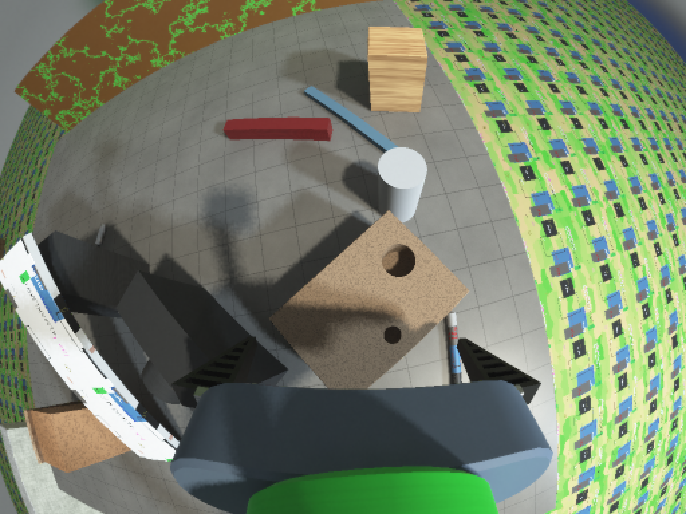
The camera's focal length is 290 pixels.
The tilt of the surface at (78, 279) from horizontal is 90°.
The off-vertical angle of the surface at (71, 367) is 52°.
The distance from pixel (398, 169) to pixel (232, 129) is 19.1 centimeters.
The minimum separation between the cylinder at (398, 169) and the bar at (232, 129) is 7.9 centimeters.
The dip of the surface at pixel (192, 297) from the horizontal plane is 90°.
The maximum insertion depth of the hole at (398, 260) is 2.0 centimeters.
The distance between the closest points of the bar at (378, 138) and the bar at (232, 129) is 1.5 centimeters.
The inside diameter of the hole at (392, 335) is 1.1 centimeters.
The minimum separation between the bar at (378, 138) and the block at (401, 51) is 1.9 centimeters.
